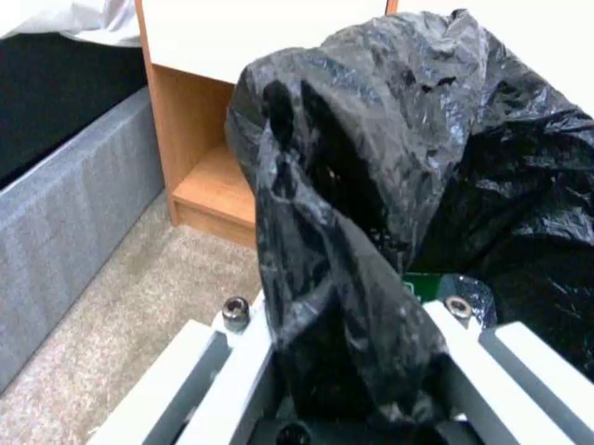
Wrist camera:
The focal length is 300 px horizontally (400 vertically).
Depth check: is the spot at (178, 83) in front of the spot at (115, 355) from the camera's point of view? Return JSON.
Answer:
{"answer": false}
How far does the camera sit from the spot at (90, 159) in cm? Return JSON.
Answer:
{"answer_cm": 52}
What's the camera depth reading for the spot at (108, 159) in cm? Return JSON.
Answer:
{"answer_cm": 56}
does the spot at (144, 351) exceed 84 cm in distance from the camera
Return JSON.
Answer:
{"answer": false}
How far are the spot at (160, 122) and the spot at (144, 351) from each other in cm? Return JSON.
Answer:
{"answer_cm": 31}
